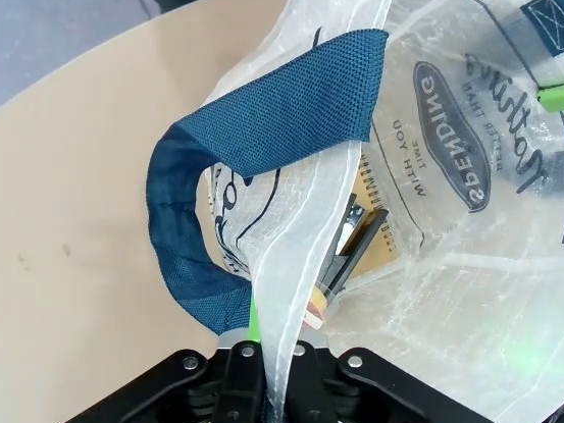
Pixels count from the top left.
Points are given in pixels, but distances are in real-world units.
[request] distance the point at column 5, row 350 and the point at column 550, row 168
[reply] 21.1 inches
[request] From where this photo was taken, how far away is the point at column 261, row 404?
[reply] 3.4 inches
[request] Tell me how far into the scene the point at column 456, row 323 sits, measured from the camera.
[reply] 9.1 inches
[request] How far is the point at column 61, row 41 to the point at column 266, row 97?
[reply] 58.4 inches
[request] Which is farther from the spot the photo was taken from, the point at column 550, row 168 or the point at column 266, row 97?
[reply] the point at column 550, row 168
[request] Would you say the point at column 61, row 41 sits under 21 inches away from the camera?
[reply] no
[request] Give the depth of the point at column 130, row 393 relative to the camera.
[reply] 3.4 inches
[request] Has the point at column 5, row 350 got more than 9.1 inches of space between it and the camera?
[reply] yes
